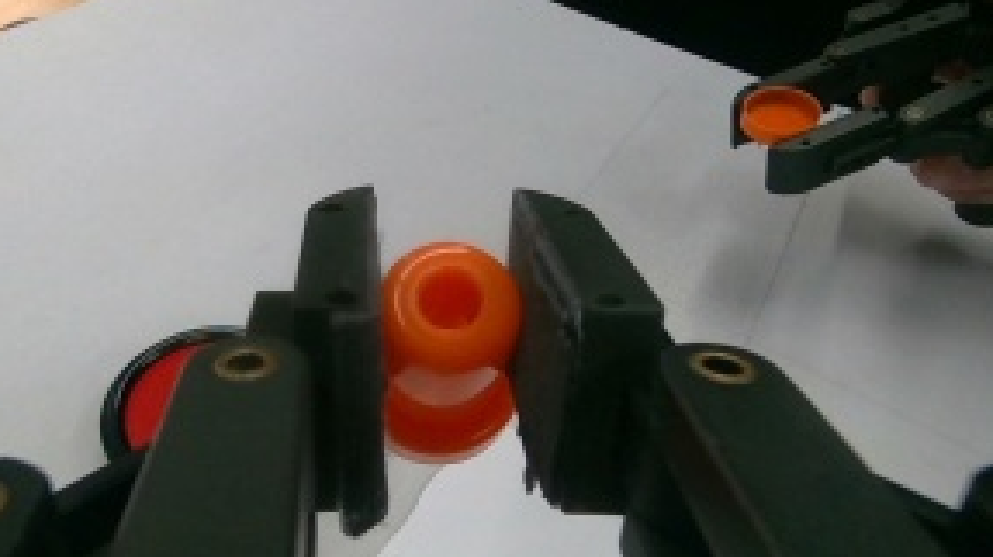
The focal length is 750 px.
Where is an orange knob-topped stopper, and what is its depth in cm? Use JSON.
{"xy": [448, 292], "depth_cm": 10.3}
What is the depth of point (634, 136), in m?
0.400
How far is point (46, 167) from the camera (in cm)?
31.4
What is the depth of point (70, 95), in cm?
35.3
